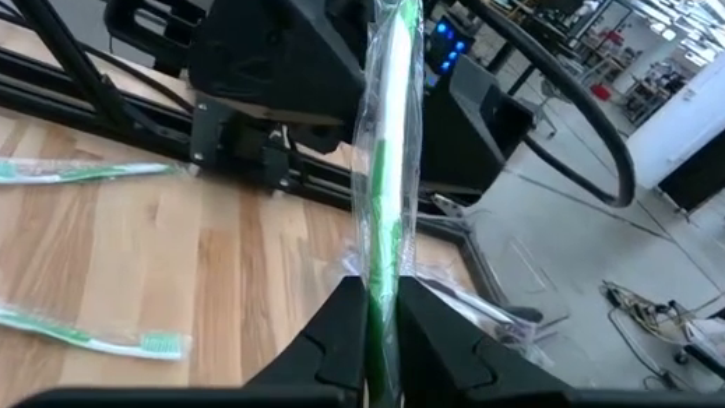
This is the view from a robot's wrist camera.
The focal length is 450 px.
Which is nearest the camera out of the surface at 626,60 and the green toothbrush seen at 384,175?

The green toothbrush seen at 384,175.

How far back from the lens is the surface at 380,150?

11 centimeters.

Let me know the depth of the surface at 243,56.

16 centimeters.

please estimate depth for the surface at 405,70

12 centimeters.

